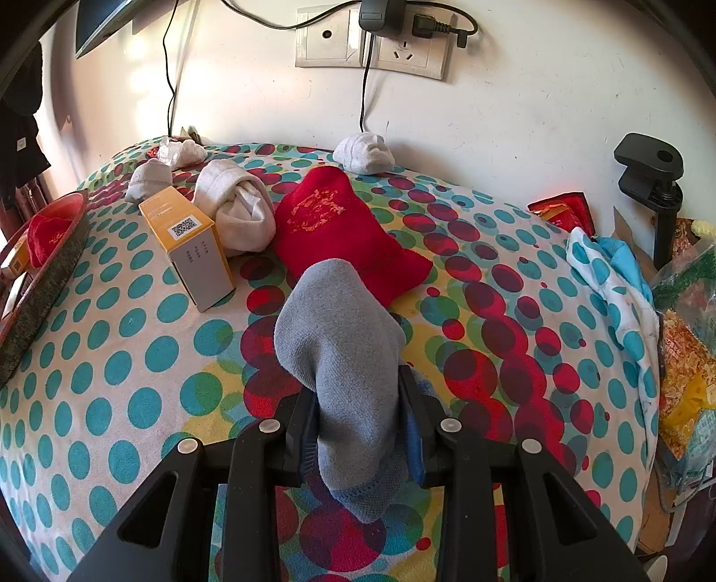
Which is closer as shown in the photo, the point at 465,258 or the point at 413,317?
the point at 413,317

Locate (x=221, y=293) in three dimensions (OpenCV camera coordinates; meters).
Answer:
(-0.083, -0.007, 0.153)

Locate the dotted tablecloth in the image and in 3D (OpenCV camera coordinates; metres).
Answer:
[134, 358], at (-0.134, 0.033, 0.124)

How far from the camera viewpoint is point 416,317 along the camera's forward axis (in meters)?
0.16

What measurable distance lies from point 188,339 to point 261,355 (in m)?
0.05

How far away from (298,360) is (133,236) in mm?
237

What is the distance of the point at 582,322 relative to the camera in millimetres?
164

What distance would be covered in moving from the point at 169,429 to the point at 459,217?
0.27 m

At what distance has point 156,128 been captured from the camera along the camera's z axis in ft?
1.14

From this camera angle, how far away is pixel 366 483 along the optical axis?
0.278ft

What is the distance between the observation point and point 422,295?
6.69 inches

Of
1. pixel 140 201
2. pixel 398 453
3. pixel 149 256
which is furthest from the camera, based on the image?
pixel 140 201

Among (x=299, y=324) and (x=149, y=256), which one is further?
(x=149, y=256)

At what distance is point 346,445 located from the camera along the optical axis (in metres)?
0.09

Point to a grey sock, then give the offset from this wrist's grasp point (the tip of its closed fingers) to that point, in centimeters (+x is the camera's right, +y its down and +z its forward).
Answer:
(345, 349), offset (-0.5, -2.1, -3.8)

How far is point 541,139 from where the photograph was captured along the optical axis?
20.3 centimetres

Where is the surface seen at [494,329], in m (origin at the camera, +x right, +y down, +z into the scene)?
(0.085, 0.016, 0.156)

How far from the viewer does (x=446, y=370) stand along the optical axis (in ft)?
0.45

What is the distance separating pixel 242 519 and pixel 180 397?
99mm
